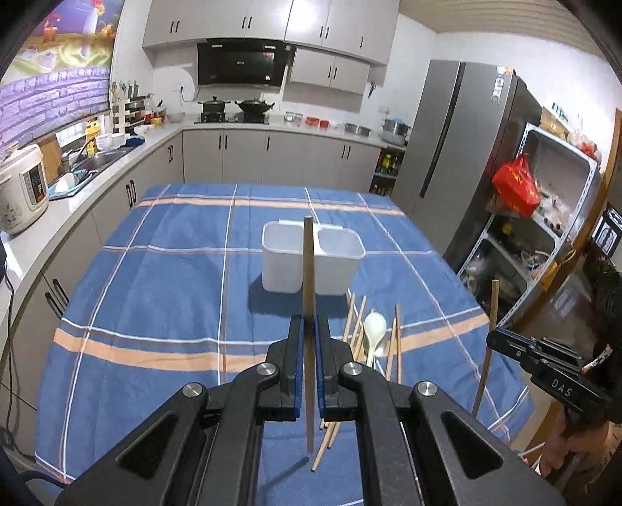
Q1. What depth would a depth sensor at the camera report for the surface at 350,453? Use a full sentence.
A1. Measured from the camera, the surface at 350,453 is 8 in away.

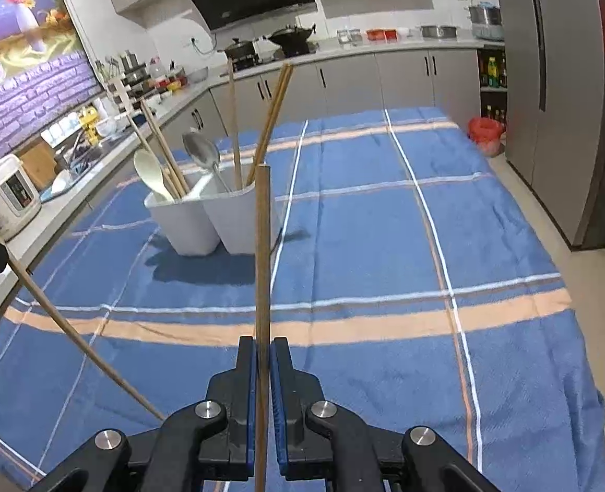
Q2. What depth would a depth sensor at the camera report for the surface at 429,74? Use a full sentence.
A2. Measured from the camera, the surface at 429,74 is 74 in away.

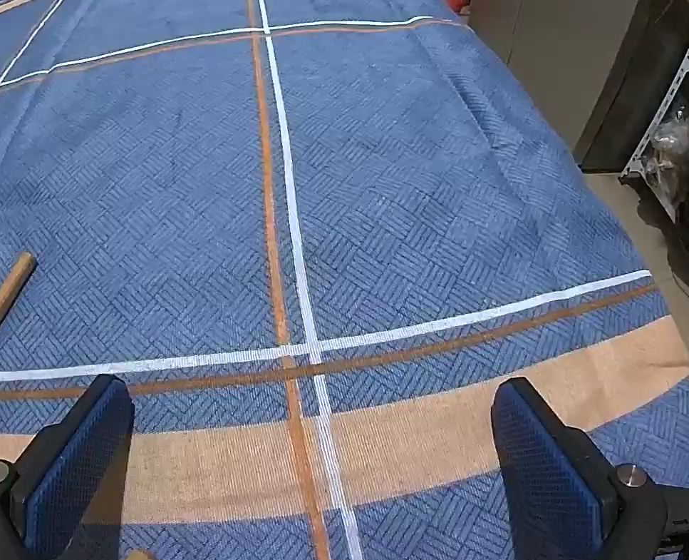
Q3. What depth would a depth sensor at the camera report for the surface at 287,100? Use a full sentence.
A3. Measured from the camera, the surface at 287,100 is 7 in away.

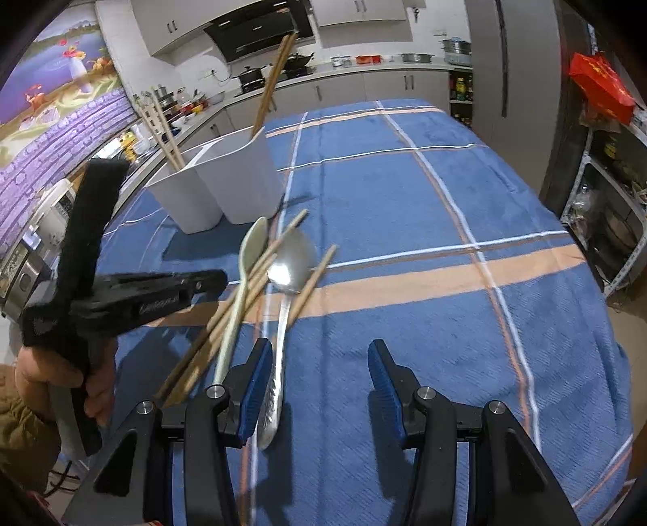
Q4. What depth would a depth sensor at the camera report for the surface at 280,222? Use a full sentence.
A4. Measured from the camera, the surface at 280,222 is 10 in away.

